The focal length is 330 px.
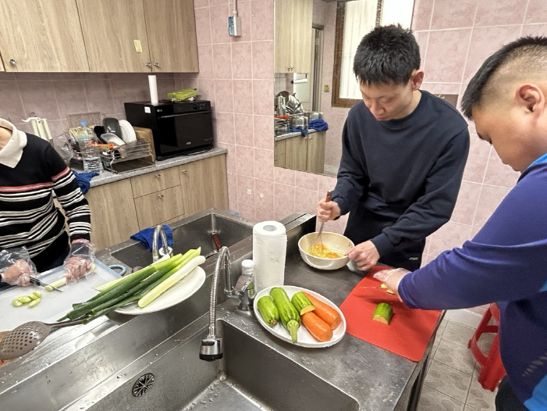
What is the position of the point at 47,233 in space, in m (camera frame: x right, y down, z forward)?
(-0.91, 0.12, 1.35)

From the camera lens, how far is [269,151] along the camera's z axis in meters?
2.87

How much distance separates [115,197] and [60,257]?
3.54 ft

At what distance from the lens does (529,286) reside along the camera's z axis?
1.86 feet

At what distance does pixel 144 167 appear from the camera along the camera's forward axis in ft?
8.49

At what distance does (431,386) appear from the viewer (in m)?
1.68

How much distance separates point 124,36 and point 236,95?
0.92 meters

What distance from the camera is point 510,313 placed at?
2.25 feet

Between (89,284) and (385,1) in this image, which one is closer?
(89,284)

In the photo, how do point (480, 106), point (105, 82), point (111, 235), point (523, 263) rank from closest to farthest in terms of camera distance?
point (523, 263) < point (480, 106) < point (111, 235) < point (105, 82)

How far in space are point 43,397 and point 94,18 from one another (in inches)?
98.3

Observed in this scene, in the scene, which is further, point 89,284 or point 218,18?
point 218,18

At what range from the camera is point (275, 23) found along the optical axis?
2.52 metres

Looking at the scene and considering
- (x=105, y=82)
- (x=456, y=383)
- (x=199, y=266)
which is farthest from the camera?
(x=105, y=82)

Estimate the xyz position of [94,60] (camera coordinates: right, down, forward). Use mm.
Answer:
(-1272, -1019, 2436)

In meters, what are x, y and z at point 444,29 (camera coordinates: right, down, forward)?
(0.96, -0.98, 1.89)

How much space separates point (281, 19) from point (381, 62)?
1.75 m

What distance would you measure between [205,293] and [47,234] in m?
0.80

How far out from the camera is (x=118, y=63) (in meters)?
2.57

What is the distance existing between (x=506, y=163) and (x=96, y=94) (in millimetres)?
3029

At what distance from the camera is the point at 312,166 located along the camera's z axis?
2.69 metres

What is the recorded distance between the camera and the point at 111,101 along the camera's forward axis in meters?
2.96

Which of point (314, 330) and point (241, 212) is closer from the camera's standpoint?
point (314, 330)
